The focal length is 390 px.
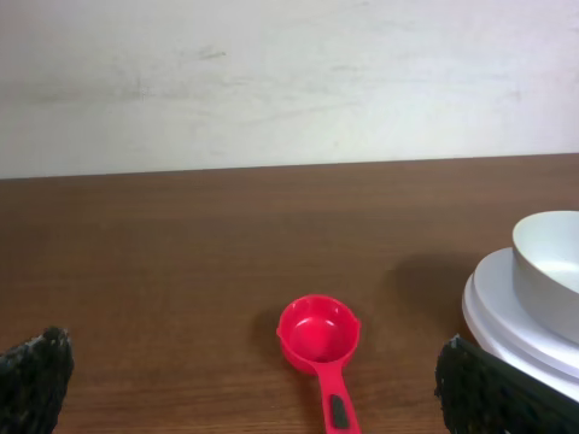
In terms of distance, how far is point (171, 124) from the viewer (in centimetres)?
59.4

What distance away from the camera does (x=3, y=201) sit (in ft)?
1.726

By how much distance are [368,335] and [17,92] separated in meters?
0.588

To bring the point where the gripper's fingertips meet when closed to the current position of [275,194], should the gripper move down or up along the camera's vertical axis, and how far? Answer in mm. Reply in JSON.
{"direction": "up", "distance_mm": 64}

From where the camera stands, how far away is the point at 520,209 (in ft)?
1.634

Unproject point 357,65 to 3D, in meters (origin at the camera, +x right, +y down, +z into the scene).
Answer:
(0.098, -0.220, 0.577)

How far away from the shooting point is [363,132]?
2.058 ft

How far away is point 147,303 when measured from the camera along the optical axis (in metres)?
0.347

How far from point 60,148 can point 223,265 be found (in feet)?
1.280

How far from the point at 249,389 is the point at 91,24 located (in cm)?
51.6

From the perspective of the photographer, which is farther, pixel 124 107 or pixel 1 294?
pixel 124 107

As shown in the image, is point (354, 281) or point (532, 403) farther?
point (354, 281)

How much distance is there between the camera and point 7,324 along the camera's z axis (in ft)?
1.057

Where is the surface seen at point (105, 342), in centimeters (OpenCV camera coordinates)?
(-15.0, 10.3, 30.8)

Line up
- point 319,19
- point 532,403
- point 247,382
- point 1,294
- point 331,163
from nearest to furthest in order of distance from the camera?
point 532,403 < point 247,382 < point 1,294 < point 319,19 < point 331,163

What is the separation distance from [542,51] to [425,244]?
383 mm

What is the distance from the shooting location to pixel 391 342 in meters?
0.311

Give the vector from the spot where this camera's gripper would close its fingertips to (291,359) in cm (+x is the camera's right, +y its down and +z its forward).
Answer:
(0.9, 6.8, 18.6)

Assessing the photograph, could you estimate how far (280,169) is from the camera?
614 mm

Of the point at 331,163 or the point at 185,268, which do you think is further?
the point at 331,163

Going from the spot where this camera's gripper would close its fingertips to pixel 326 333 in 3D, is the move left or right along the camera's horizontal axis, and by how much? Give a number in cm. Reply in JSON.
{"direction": "right", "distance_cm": 3.7}

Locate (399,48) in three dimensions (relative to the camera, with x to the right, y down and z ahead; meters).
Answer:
(0.157, -0.241, 0.572)

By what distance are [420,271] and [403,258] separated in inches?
0.94

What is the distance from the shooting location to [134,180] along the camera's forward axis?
58.7 cm

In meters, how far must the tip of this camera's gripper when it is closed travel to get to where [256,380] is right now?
0.204

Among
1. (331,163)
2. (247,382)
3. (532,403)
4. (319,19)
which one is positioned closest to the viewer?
(532,403)

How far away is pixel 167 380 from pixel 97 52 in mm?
471
